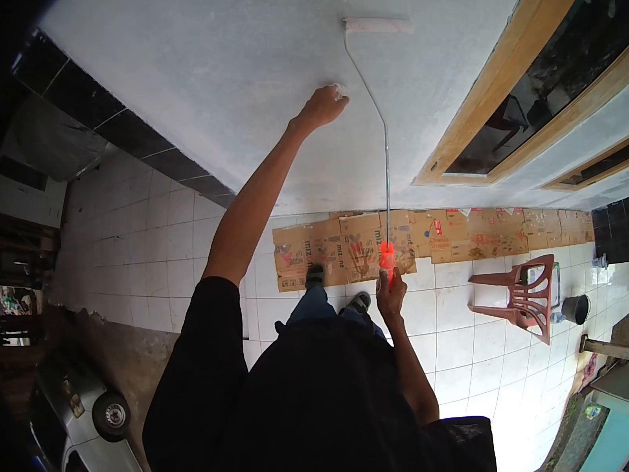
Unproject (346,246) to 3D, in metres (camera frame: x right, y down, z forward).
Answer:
(0.204, 0.067, 1.559)

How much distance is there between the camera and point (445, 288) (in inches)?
55.63

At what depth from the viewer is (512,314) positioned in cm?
95.2

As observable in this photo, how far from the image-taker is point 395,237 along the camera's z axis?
1509 millimetres

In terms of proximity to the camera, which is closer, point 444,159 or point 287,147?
point 287,147

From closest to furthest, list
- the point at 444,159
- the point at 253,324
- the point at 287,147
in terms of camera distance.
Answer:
1. the point at 287,147
2. the point at 444,159
3. the point at 253,324

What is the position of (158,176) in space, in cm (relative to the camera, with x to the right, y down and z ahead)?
(-157.0, -58.7, 199.7)

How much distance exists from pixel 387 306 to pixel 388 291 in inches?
1.37

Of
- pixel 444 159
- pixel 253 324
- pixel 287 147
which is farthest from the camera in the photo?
pixel 253 324

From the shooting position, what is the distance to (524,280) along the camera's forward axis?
36.16 inches

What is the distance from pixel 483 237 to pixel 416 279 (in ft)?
2.002

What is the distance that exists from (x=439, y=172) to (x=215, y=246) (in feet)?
3.086

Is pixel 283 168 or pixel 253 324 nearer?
pixel 283 168

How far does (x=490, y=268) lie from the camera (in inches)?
53.88

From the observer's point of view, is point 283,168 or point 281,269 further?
point 281,269

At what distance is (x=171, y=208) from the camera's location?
189.2 centimetres

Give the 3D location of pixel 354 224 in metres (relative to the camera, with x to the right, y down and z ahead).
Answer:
(0.262, -0.074, 1.569)

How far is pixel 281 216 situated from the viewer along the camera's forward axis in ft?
5.405

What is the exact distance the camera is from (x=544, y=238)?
1.316 meters

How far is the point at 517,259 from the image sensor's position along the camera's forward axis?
1.357 meters

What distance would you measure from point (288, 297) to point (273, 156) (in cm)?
130.5

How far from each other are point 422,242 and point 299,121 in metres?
1.357

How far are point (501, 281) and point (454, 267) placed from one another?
38.8 centimetres
